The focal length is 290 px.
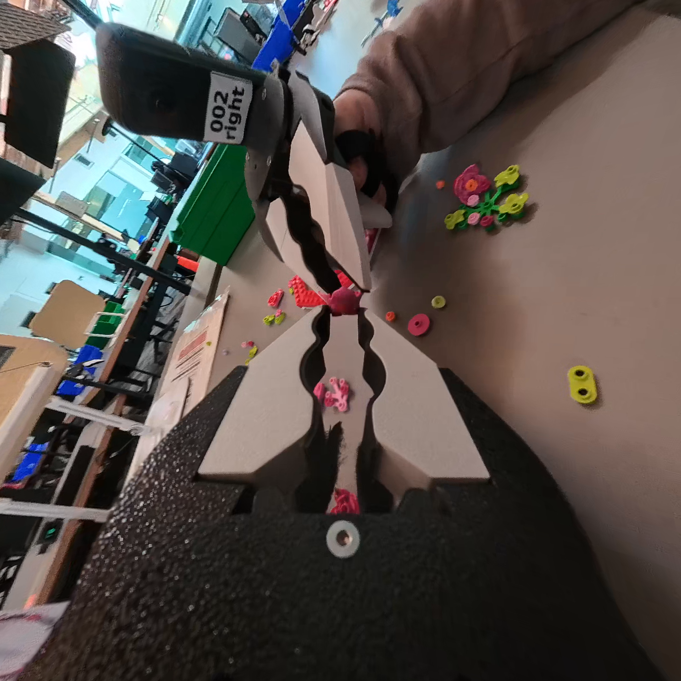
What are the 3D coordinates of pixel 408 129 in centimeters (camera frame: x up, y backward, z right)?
(15.5, -21.0, 5.0)

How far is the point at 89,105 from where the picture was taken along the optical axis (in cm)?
469.3

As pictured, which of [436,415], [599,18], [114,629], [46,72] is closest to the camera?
[114,629]

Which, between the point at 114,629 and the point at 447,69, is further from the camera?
the point at 447,69

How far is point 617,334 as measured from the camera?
119mm

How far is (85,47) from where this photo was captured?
4.100 metres

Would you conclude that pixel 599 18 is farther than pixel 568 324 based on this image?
Yes

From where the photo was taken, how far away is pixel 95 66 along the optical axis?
4.406 metres

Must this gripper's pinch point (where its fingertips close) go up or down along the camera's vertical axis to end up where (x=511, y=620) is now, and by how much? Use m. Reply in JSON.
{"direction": "down", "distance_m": 0.056}

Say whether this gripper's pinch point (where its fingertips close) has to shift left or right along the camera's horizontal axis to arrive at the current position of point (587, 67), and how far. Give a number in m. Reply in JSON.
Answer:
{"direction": "right", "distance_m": 0.154}

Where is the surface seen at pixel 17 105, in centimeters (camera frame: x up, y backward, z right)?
(41.6, -50.5, -57.1)

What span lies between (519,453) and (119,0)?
7.041m

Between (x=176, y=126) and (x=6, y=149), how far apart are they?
18.015 feet

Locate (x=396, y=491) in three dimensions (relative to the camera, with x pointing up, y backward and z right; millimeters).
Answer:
(-39, -74, 15)

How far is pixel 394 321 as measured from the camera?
20.9 centimetres

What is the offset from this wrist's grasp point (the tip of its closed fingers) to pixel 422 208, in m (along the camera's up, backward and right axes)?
(0.094, -0.084, 0.067)

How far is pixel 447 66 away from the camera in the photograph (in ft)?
0.639

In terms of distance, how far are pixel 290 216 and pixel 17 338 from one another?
1.730 ft

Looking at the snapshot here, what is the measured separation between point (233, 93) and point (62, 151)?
23.332 ft

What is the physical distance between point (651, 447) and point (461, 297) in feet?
0.348

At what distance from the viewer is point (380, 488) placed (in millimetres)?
165

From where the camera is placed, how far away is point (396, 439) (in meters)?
0.071

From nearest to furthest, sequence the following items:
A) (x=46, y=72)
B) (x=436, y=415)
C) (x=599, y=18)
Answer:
1. (x=436, y=415)
2. (x=599, y=18)
3. (x=46, y=72)

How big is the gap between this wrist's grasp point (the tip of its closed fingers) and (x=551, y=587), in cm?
12.5

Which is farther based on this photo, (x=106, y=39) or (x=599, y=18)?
(x=599, y=18)

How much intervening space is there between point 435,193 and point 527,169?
6.6 cm

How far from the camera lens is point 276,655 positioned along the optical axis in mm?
38
